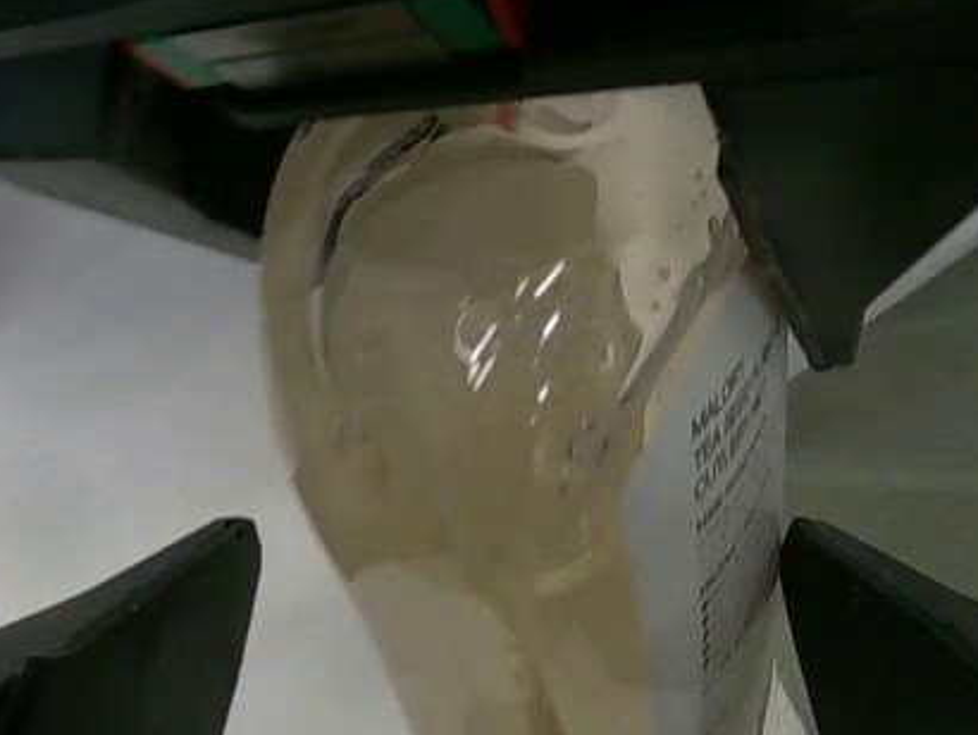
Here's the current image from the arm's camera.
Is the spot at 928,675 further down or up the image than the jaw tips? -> down
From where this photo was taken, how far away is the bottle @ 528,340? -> approximately 79mm
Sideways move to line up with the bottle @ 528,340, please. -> right 2mm
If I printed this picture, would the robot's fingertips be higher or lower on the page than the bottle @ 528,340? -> lower
